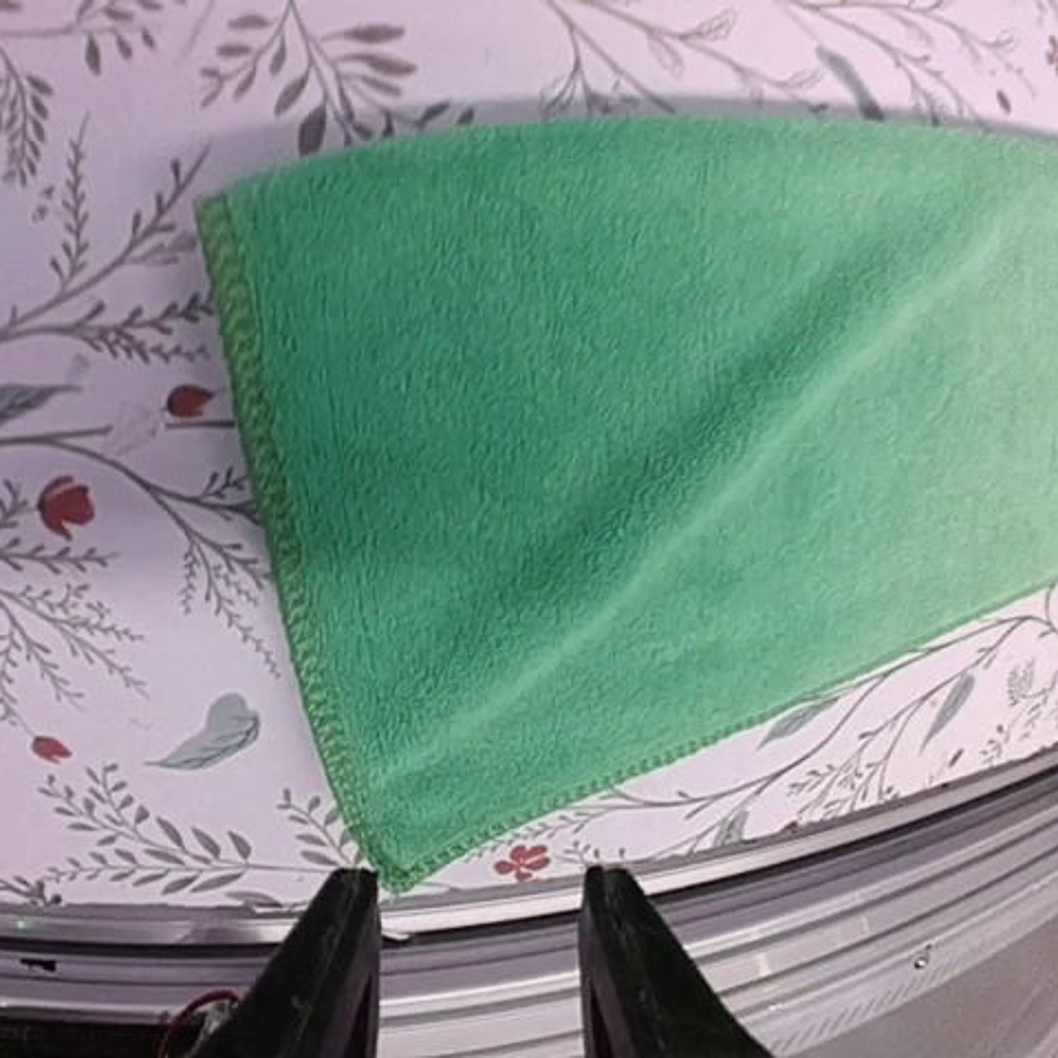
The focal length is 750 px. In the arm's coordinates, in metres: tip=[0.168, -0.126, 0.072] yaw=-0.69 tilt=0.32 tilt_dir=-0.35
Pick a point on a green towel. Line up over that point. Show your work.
Green towel: pixel (649, 424)
Spot straight below the gripper: (386, 666)
Error right in the image ≈ 0.058 m
Error up in the image ≈ 0.047 m
Image right, in the arm's axes = (cos(yaw), sin(yaw)) = (cos(-0.69), sin(-0.69)) = (0.771, -0.637)
Image up, in the arm's axes = (-sin(yaw), cos(yaw)) = (0.637, 0.771)
Move = error right × image right + error up × image up = 0.058 × (0.771, -0.637) + 0.047 × (0.637, 0.771) = (0.075, -0.001) m
Target = tip + move = (0.168, -0.126) + (0.075, -0.001) = (0.243, -0.127) m
Distance to move = √(0.075² + (-0.001)²) = 0.075 m
Lined up before the move (within 0.02 m)? 0.075 ≥ 0.02, so no
